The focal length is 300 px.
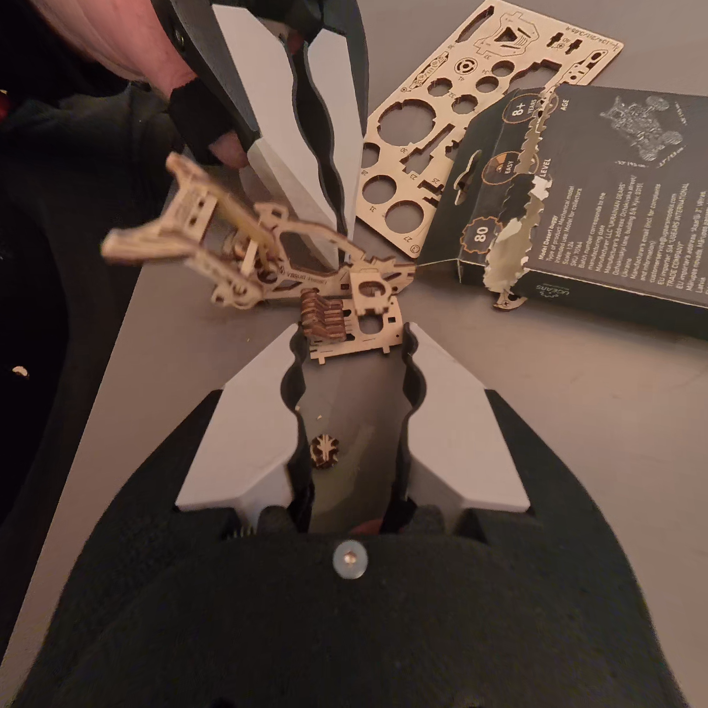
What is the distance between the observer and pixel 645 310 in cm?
12.0

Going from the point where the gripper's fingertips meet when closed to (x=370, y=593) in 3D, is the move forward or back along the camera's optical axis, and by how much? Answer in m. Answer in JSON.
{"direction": "back", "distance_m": 0.107}

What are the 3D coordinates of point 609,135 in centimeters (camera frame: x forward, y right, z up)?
(12.7, 10.9, 9.3)

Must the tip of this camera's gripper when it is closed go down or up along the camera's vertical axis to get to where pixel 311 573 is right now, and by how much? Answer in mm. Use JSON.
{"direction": "down", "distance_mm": 50}

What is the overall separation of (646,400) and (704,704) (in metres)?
0.104

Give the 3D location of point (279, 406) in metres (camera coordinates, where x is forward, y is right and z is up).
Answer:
(0.085, -0.021, -0.015)

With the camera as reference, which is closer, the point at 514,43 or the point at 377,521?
the point at 377,521

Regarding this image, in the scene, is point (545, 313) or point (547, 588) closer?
point (547, 588)

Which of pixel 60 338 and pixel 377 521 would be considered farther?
pixel 60 338

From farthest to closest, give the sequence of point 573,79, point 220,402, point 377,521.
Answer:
point 573,79, point 377,521, point 220,402

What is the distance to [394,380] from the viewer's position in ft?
0.493

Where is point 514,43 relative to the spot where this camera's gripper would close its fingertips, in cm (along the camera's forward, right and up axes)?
(2.4, 9.5, 17.0)

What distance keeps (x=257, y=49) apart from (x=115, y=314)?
0.175 meters

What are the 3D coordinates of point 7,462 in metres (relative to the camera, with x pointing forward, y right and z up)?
(0.177, -0.206, -0.065)

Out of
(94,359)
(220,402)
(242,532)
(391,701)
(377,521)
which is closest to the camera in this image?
(391,701)

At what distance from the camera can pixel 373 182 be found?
17.9 centimetres

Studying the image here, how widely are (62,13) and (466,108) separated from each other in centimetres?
20.4

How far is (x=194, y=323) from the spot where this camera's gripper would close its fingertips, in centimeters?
10.3

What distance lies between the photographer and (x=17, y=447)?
0.180 meters

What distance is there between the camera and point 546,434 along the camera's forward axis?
131mm

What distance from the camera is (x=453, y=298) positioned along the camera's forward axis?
15.4 centimetres

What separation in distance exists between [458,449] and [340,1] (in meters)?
0.194

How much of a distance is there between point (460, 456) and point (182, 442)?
0.068 m

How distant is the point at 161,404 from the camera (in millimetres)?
173

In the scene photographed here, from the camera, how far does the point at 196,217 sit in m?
0.108

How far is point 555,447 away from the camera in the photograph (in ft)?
0.425

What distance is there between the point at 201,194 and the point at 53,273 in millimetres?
183
